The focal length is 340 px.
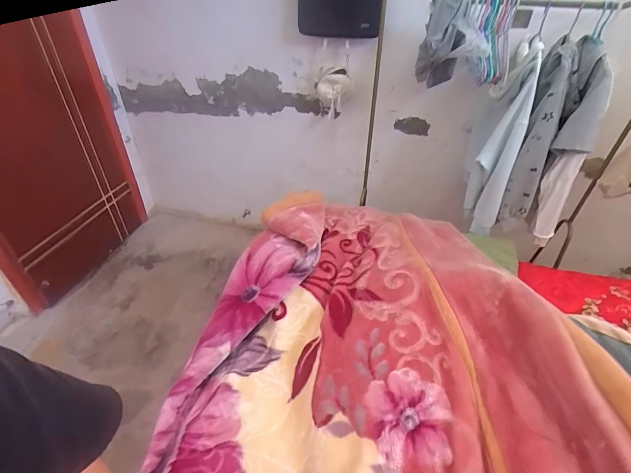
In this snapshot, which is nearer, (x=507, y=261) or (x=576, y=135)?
(x=576, y=135)

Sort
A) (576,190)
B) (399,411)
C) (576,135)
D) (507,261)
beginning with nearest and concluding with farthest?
(399,411), (576,135), (507,261), (576,190)

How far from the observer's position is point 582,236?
1.781 m

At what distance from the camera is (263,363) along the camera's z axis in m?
0.963

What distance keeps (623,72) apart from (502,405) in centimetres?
125.9

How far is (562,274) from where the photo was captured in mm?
1314

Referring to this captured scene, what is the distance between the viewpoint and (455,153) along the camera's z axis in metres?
1.722

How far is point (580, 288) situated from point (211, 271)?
174.3cm

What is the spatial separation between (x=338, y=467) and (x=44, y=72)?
192.1cm

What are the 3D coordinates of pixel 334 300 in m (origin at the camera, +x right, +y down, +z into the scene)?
(0.057, 0.186, 1.008)

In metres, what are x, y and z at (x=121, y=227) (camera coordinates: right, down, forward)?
(-1.135, -0.052, 2.009)

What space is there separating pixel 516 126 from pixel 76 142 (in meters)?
1.984

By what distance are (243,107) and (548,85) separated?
1278 mm

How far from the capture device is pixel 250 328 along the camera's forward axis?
1.005 metres

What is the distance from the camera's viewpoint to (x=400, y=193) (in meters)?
1.869

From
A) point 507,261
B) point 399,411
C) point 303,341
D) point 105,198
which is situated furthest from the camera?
point 105,198

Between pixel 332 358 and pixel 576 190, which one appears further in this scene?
pixel 576 190

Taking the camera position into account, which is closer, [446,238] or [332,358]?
[332,358]

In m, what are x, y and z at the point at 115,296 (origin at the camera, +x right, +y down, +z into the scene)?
(-1.056, 0.318, 1.816)

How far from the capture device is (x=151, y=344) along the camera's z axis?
1.609m

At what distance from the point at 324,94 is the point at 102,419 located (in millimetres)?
1606

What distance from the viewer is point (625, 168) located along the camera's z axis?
1.291 m

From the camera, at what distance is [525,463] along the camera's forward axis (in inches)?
21.11
